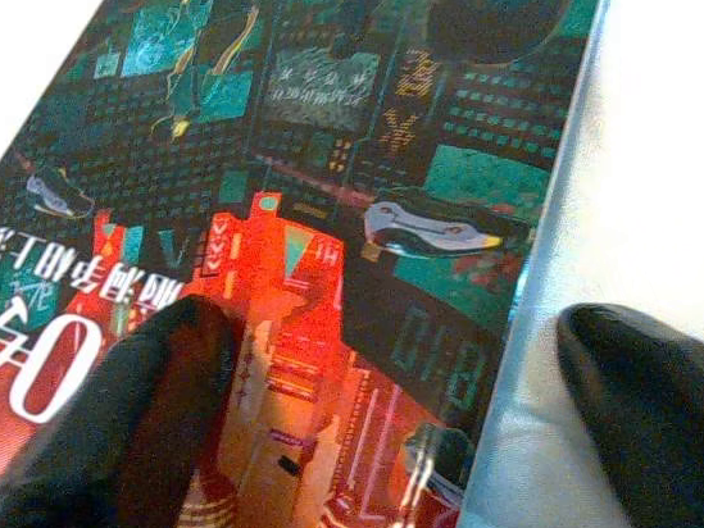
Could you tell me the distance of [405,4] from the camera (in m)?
0.12

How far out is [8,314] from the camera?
4.64 inches

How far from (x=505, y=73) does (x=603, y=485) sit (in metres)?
0.08

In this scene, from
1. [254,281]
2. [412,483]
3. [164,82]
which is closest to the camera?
[412,483]

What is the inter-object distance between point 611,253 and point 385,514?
0.196 ft

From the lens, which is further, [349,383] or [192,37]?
[192,37]

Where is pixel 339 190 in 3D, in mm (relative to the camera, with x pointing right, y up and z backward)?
(-3, 15, -107)

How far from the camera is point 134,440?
0.06m

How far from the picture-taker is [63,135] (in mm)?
137

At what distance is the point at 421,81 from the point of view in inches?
4.42

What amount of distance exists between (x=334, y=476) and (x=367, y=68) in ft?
0.28

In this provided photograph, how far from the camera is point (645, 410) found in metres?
0.07

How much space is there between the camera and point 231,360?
0.10 meters

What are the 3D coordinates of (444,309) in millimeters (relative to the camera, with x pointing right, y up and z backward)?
(16, -8, -92)

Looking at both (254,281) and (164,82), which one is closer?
(254,281)

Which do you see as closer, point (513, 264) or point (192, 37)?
point (513, 264)

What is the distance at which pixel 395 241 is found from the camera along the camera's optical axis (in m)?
0.10

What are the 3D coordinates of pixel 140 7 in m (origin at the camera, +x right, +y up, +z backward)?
(-0.061, 0.074, -0.152)

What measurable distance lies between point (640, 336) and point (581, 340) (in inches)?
0.48

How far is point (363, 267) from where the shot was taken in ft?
0.33

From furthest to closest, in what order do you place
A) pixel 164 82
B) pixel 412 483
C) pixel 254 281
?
pixel 164 82
pixel 254 281
pixel 412 483

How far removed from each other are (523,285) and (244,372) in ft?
0.18

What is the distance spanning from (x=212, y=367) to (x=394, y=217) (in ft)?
0.14
